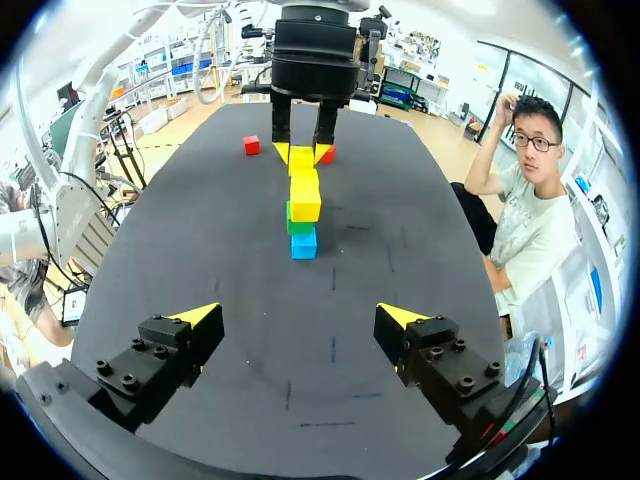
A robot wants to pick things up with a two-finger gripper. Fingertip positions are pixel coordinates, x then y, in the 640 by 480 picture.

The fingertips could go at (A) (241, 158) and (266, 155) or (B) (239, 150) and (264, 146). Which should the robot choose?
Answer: B

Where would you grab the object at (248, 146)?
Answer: [[240, 150], [263, 146]]

